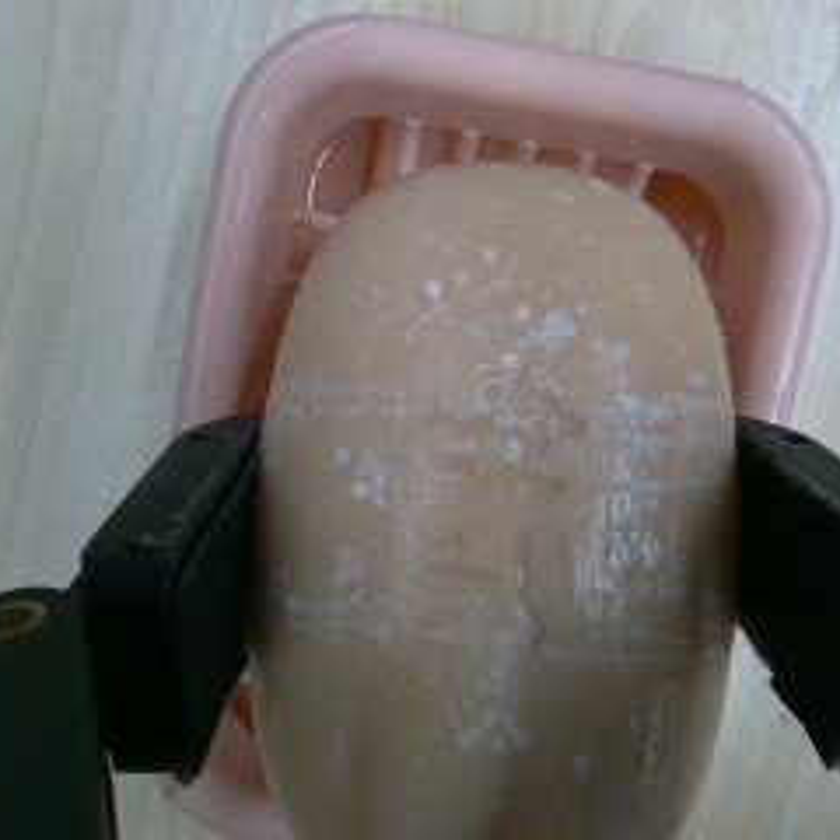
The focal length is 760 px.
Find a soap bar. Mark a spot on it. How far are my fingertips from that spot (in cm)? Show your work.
Where the fingertips would meet: pixel (485, 470), depth ≈ 11.4 cm
Soap bar: pixel (488, 635), depth ≈ 7.2 cm
Ahead = object depth − fingertip depth = 7.2 − 11.4 = -4.2 cm
Right of the fingertips ≈ -0.3 cm
Down from the fingertips ≈ 1.3 cm
Distance = √(ahead² + right² + down²) = √((-4.2)² + (-0.3)² + 1.3²) = 4.4 cm
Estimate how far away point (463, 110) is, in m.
0.108
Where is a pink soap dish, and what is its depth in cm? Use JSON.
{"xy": [379, 96], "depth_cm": 10.7}
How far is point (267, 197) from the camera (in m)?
0.109
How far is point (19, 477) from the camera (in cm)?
14.2
